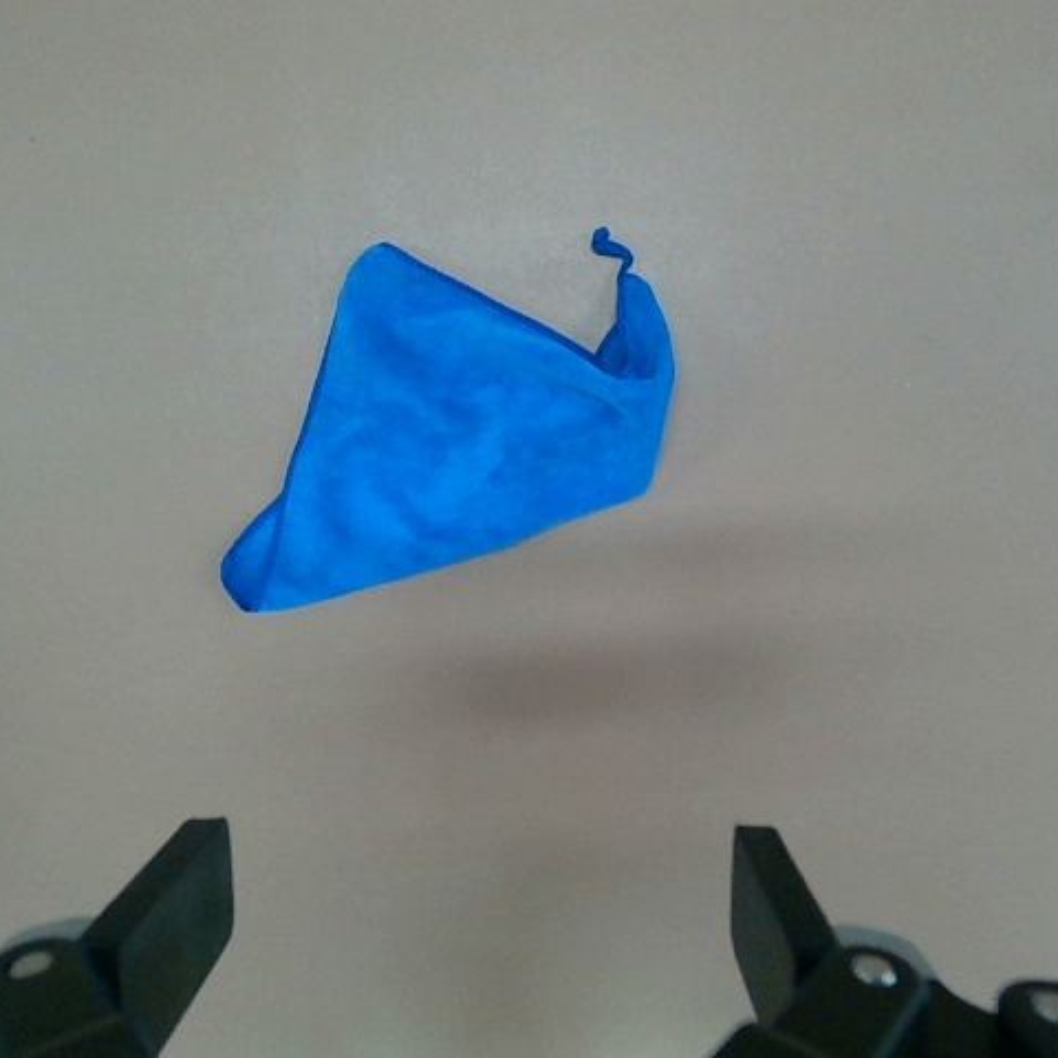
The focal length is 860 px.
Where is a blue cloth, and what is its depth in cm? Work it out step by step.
Position in the image: (463, 430)
Edges: (387, 244), (473, 557)
Size in the image = √((473 − 387)² + (557 − 244)²) = 325 px
Real size ≈ 19.7 cm
Depth = focal length × real size ÷ size in the image = 860 × 19.7 ÷ 325 = 52.1 cm
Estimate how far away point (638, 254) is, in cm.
51.7
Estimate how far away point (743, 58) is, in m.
0.497
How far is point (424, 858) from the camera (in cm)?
57.8
